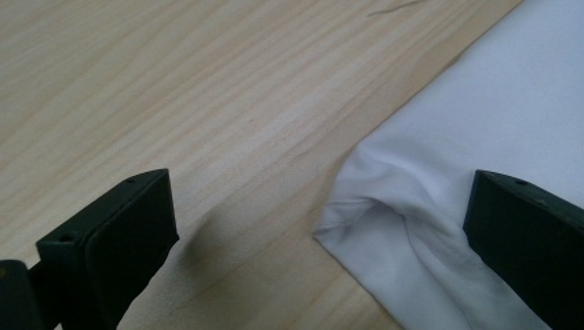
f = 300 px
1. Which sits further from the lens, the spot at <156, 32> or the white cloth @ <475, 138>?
The spot at <156, 32>
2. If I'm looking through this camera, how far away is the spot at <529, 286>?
68 mm
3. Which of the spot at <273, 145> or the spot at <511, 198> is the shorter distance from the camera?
The spot at <511, 198>
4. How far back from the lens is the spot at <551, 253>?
63 mm
